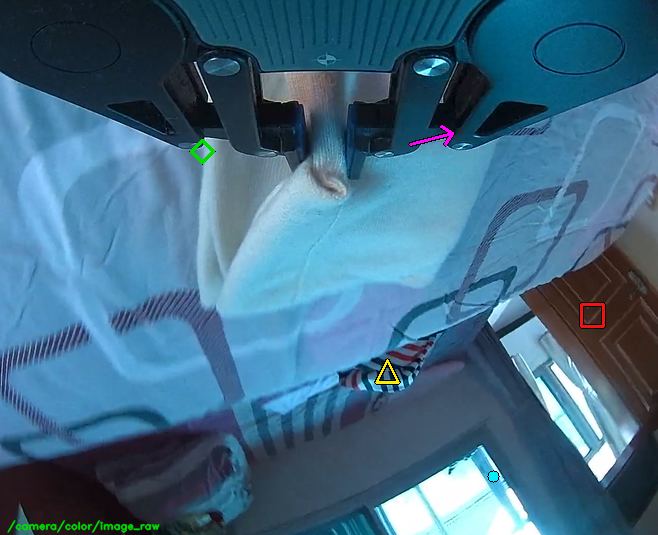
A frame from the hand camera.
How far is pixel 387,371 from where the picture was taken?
It's 0.96m away.
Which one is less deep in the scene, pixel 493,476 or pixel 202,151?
That's pixel 202,151.
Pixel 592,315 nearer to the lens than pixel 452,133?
No
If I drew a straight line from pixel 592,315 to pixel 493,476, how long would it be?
Around 1.39m, point to point.
